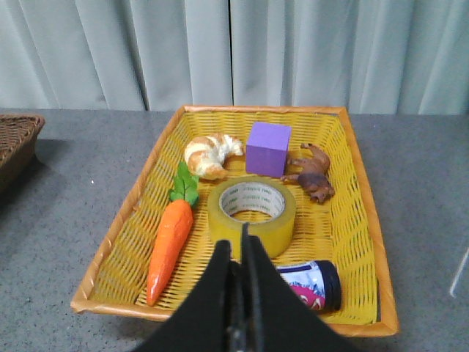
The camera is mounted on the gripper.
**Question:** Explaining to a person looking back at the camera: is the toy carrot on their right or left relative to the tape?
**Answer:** right

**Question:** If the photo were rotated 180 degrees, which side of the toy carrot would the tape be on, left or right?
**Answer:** left

